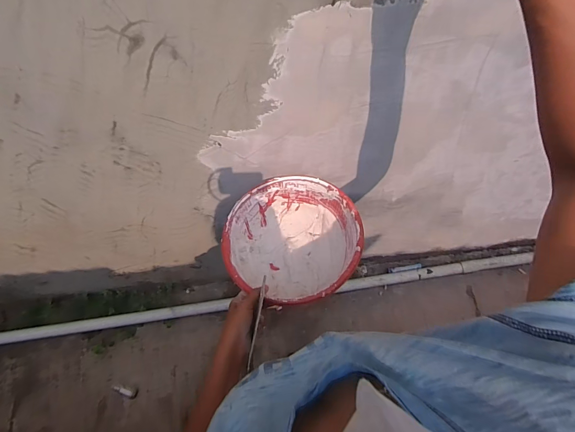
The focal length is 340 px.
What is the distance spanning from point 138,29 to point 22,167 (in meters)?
0.417

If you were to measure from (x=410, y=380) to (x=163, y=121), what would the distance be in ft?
1.808

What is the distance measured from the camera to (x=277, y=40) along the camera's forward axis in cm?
49.2

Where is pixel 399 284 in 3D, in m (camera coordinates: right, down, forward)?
(0.506, 0.308, 1.554)

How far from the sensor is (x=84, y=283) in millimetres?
1454

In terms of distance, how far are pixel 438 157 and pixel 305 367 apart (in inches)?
25.31

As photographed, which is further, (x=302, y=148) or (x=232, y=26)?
(x=302, y=148)

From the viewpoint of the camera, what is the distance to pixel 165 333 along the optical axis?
1.499 metres

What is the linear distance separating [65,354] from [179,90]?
5.035 ft

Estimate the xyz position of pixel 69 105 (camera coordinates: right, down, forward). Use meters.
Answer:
(-0.353, -0.179, 0.559)

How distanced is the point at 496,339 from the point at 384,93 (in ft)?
1.499

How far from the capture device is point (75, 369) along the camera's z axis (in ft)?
5.082

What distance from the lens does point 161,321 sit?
1.493 meters

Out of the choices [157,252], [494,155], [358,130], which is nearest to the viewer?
[358,130]

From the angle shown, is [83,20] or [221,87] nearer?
[83,20]

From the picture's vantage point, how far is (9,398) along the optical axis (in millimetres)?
1533

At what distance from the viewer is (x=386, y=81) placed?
0.573 m

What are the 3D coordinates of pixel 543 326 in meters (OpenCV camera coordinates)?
(0.176, 0.076, 0.237)

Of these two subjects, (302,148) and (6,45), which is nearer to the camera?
(6,45)

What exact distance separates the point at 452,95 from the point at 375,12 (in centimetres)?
24.8

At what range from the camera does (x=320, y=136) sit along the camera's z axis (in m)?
0.695

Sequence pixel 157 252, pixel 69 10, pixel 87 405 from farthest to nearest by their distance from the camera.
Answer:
pixel 87 405 → pixel 157 252 → pixel 69 10

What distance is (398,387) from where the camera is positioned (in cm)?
26.2
